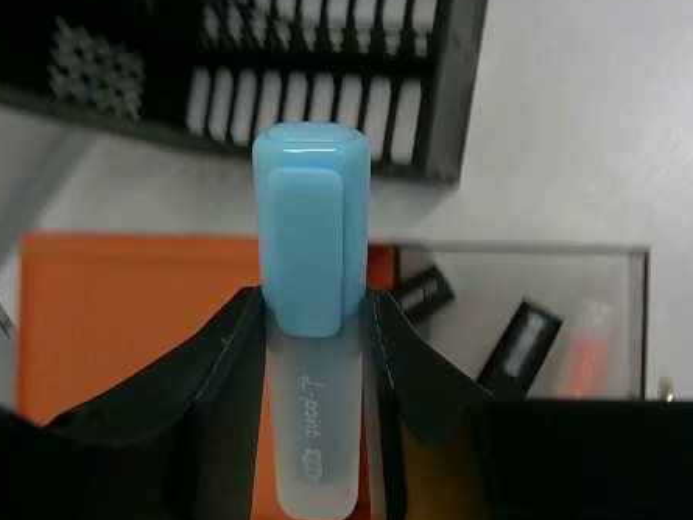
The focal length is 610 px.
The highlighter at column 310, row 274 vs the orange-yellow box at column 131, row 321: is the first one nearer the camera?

yes

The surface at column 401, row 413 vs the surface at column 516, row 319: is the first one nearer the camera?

yes

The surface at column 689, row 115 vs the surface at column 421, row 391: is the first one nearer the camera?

no

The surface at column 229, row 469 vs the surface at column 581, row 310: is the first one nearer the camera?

yes

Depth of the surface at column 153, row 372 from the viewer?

I'd estimate 3.6in.

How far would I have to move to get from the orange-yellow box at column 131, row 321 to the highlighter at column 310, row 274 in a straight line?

~10.1in

